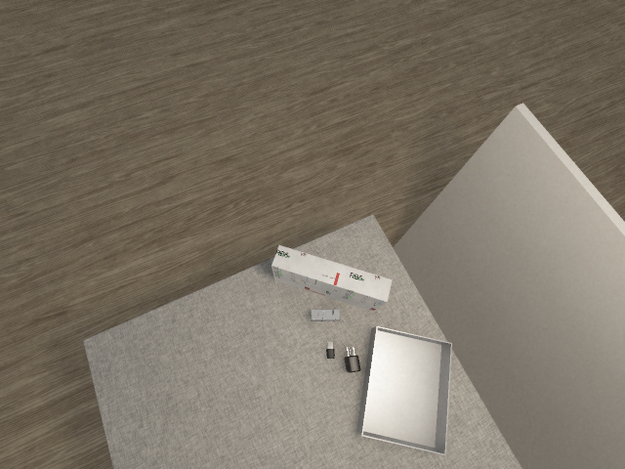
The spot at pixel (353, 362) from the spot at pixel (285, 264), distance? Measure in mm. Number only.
241
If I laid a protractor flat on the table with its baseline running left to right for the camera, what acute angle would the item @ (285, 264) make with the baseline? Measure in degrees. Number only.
17
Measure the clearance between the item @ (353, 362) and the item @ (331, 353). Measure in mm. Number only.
21
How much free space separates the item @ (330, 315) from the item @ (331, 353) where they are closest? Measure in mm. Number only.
43
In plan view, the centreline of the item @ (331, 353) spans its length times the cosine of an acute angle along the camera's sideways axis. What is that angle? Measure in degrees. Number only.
88
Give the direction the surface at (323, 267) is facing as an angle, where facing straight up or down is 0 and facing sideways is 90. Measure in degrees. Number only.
0
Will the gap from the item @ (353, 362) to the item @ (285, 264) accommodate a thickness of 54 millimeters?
yep
